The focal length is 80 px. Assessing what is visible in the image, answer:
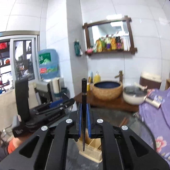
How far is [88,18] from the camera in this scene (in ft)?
3.29

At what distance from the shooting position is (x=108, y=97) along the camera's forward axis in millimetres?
811

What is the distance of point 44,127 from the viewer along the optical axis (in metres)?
0.06

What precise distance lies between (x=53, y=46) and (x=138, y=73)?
1.26 meters

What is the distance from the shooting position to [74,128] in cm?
6.6

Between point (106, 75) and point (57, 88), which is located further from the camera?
point (106, 75)

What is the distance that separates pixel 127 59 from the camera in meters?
0.95

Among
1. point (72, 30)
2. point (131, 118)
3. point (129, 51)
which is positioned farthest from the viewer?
point (72, 30)

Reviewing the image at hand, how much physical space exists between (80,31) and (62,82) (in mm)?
848

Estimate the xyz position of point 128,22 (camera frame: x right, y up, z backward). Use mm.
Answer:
(606, 850, -719)

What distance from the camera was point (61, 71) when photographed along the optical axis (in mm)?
1073

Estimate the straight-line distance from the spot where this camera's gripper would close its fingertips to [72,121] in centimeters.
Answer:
5.9

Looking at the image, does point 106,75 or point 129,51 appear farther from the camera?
point 106,75

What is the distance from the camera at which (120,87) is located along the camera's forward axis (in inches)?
31.97

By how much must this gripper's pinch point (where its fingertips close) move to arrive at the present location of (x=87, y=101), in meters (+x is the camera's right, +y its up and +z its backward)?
(0.033, -0.151, -0.768)

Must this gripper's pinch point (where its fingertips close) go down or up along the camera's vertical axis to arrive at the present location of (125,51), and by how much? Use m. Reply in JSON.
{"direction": "up", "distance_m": 0.463}

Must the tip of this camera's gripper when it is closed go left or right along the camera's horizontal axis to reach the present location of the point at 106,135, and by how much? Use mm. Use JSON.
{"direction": "right", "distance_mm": 20}

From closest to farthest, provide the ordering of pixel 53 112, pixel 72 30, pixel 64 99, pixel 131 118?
1. pixel 53 112
2. pixel 64 99
3. pixel 131 118
4. pixel 72 30

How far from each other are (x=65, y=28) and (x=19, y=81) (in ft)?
3.40

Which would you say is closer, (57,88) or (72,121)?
(72,121)

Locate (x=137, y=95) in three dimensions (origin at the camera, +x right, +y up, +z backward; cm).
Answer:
(48.7, -9.7, -62.3)

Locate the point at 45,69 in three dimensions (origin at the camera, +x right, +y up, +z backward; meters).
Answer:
(-0.479, 0.188, -0.891)

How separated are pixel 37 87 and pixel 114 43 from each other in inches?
47.79

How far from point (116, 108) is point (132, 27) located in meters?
1.08

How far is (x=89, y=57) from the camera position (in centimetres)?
123.0

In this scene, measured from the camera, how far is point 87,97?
99.0cm

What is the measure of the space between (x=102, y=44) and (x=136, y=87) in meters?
0.71
